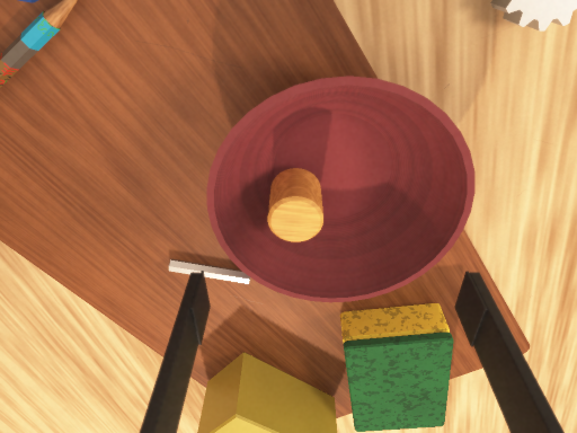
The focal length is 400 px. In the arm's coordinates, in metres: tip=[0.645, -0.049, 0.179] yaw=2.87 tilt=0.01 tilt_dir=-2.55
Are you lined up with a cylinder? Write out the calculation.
Cylinder: pixel (295, 205)
Going straight down, the gripper lands at: (320, 170)
Error right in the picture ~ -0.011 m
Error up in the picture ~ 0.000 m
Picture right, in the arm's axes = (cos(yaw), sin(yaw)) = (cos(2.87), sin(2.87)) = (-0.963, 0.268)
Picture up, in the arm's axes = (-sin(yaw), cos(yaw)) = (-0.268, -0.963)
Move = error right * picture right + error up * picture up = -0.011 * (-0.963, 0.268) + 0.000 * (-0.268, -0.963) = (0.011, -0.003) m
Target = tip + move = (0.645, -0.049) + (0.011, -0.003) = (0.656, -0.052) m
Distance to move = sqrt(0.011**2 + (-0.003)**2) = 0.011 m
Lined up (within 0.02 m)? 0.011 < 0.02, so yes
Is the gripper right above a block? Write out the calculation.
Block: pixel (264, 401)
Going straight down, the gripper lands at: (320, 170)
Error right in the picture ~ -0.033 m
Error up in the picture ~ -0.156 m
Picture right, in the arm's axes = (cos(yaw), sin(yaw)) = (cos(2.87), sin(2.87)) = (-0.963, 0.268)
Picture up, in the arm's axes = (-sin(yaw), cos(yaw)) = (-0.268, -0.963)
Move = error right * picture right + error up * picture up = -0.033 * (-0.963, 0.268) + (-0.156) * (-0.268, -0.963) = (0.074, 0.141) m
Target = tip + move = (0.645, -0.049) + (0.074, 0.141) = (0.719, 0.092) m
Distance to move = sqrt(0.074**2 + 0.141**2) = 0.159 m
Lined up (within 0.02 m)? 0.159 >= 0.02, so no
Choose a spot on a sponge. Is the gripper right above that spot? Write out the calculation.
Sponge: pixel (397, 367)
Going straight down, the gripper lands at: (320, 170)
Error right in the picture ~ 0.048 m
Error up in the picture ~ -0.120 m
Picture right, in the arm's axes = (cos(yaw), sin(yaw)) = (cos(2.87), sin(2.87)) = (-0.963, 0.268)
Picture up, in the arm's axes = (-sin(yaw), cos(yaw)) = (-0.268, -0.963)
Move = error right * picture right + error up * picture up = 0.048 * (-0.963, 0.268) + (-0.120) * (-0.268, -0.963) = (-0.014, 0.128) m
Target = tip + move = (0.645, -0.049) + (-0.014, 0.128) = (0.631, 0.079) m
Distance to move = sqrt((-0.014)**2 + 0.128**2) = 0.129 m
Lined up (within 0.02 m)? 0.129 >= 0.02, so no
